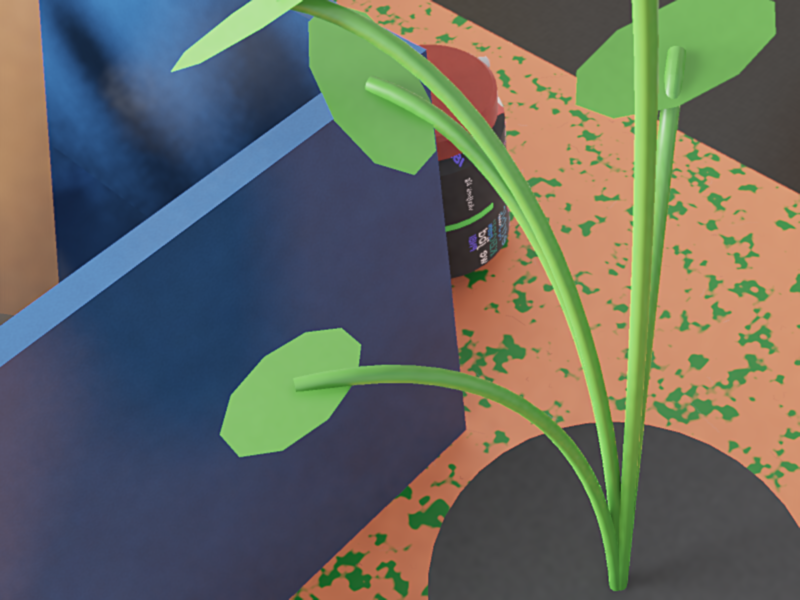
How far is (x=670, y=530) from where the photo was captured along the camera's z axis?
37.5 centimetres

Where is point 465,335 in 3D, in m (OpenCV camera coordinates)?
(0.032, 0.018, 0.574)

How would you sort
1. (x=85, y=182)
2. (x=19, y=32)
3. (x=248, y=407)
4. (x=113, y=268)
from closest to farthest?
(x=248, y=407), (x=113, y=268), (x=19, y=32), (x=85, y=182)

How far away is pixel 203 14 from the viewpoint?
17.37 inches

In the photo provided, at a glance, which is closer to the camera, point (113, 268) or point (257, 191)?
point (113, 268)

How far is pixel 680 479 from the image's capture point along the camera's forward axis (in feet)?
1.268

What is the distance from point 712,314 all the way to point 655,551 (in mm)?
221

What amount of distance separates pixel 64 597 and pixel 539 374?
25.8 centimetres

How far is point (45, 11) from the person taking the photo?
0.562 m

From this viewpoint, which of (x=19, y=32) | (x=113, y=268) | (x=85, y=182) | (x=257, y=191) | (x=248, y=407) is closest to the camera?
(x=248, y=407)

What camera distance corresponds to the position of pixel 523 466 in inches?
15.58

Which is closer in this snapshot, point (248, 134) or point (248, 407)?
point (248, 407)

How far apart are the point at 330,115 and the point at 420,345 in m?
0.137

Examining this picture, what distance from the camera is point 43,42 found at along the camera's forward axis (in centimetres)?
59.1

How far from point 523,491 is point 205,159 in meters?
0.232

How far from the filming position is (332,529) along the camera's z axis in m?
0.490

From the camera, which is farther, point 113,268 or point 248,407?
point 113,268

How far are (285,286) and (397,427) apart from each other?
0.128 meters

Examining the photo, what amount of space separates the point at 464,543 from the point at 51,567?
0.431 ft

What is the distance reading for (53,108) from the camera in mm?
647

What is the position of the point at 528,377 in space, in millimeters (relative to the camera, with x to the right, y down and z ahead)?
(61, 37, 554)

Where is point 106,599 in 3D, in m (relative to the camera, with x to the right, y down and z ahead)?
(-0.100, 0.102, 0.394)

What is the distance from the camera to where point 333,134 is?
0.357m
